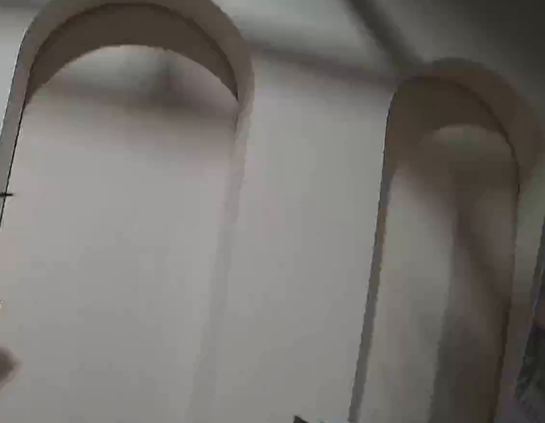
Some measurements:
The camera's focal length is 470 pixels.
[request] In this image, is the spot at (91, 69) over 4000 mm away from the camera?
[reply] no
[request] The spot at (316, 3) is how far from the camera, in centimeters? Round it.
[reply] 183 cm
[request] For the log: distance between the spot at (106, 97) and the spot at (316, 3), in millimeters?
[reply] 836 mm
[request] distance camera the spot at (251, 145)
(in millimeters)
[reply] 1644 mm
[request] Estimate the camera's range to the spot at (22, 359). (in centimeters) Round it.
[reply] 143 cm
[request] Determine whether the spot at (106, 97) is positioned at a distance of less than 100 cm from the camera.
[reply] no
